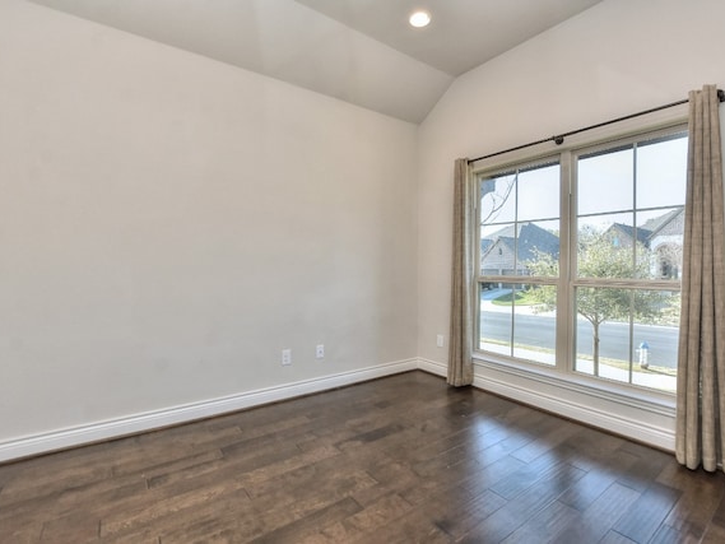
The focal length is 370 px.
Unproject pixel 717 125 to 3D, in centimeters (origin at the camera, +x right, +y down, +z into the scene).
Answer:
(192, -79, 192)

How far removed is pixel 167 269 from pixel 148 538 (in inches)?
63.9

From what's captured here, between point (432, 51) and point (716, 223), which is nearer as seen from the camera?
point (716, 223)

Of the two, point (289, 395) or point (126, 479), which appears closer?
point (126, 479)

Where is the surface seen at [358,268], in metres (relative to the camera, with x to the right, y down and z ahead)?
(-0.03, -0.04, 3.56)

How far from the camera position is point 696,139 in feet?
6.47

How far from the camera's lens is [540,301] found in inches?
116

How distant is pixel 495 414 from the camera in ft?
9.09

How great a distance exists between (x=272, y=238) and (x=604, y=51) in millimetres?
2761

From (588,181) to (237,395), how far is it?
3.09 m

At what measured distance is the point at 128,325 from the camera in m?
2.51

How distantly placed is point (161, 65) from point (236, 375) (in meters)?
2.28

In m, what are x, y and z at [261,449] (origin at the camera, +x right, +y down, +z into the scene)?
(-0.62, 1.10, 2.31)

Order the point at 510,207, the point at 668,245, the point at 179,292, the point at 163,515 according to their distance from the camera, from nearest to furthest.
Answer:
the point at 163,515 → the point at 668,245 → the point at 179,292 → the point at 510,207

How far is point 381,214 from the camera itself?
3.70 metres

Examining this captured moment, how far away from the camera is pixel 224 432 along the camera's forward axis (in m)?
2.54

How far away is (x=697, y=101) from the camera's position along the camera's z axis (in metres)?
1.97

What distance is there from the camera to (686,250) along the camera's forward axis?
201 centimetres

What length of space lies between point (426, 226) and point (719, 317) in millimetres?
2443

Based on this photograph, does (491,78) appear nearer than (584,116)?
No

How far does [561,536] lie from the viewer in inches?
59.2

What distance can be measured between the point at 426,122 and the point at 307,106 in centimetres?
131

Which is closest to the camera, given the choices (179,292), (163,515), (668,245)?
(163,515)
